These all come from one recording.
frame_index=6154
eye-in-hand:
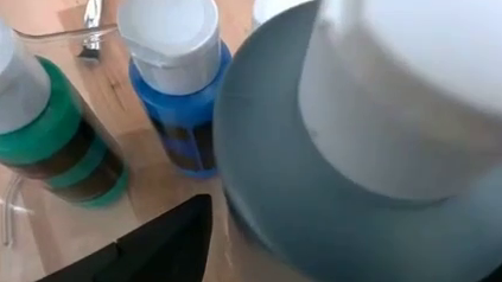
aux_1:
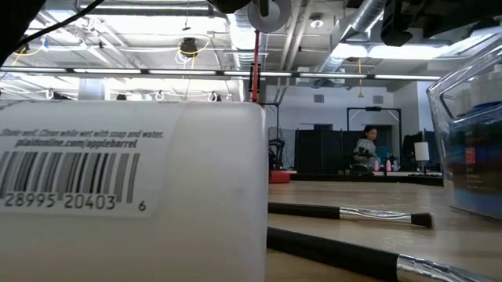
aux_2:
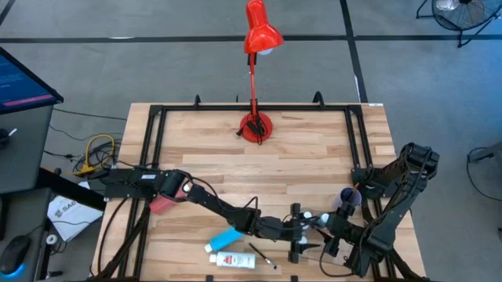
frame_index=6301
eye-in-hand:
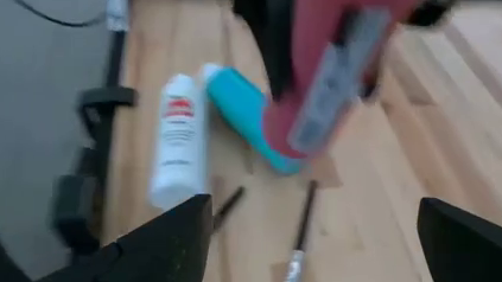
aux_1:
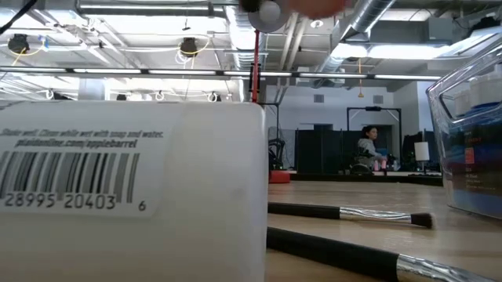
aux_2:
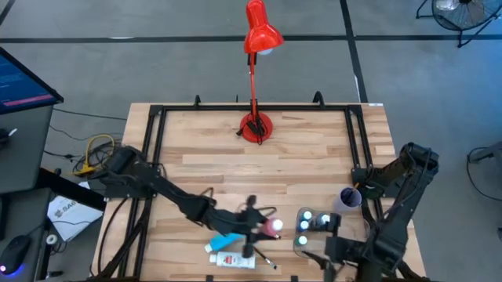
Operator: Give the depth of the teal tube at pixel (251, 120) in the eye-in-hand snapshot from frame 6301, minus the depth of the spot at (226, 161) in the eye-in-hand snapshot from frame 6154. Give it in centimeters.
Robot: 33.9cm
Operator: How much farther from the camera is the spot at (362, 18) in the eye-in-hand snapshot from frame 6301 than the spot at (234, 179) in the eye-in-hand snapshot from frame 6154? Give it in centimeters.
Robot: 7.7cm
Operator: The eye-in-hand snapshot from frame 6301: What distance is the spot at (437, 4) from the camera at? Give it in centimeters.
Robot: 23.5cm
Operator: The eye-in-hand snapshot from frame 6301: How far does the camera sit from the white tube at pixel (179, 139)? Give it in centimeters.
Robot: 36.4cm
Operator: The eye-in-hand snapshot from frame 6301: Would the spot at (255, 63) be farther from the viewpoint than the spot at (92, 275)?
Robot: yes
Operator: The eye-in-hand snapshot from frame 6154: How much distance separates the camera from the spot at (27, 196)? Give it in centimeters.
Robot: 18.9cm
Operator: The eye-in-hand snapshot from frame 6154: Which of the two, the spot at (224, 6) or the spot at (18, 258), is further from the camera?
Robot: the spot at (224, 6)
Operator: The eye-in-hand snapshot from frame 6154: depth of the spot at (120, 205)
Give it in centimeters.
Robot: 18.9cm
